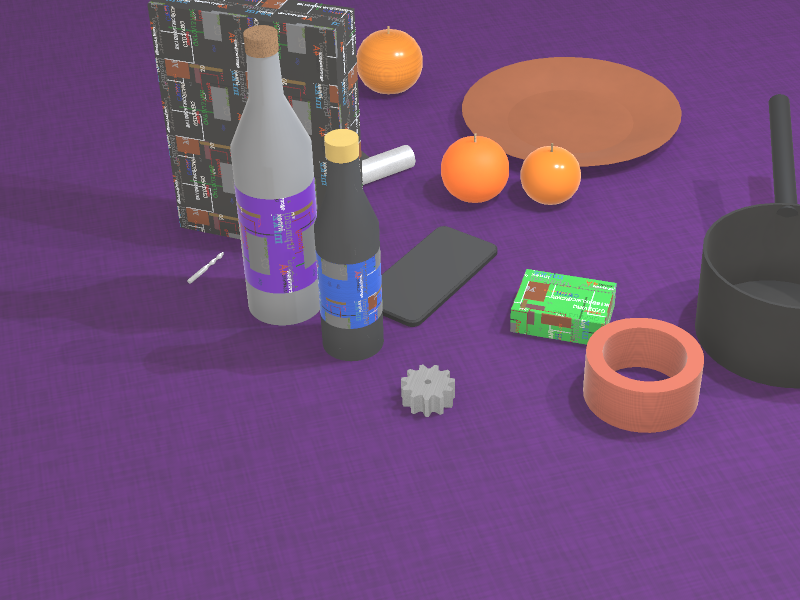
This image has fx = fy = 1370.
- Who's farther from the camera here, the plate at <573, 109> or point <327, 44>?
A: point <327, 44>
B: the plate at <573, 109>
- B
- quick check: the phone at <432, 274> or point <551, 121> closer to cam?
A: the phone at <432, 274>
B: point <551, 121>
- A
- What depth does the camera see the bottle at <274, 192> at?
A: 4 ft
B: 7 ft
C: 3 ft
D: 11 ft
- A
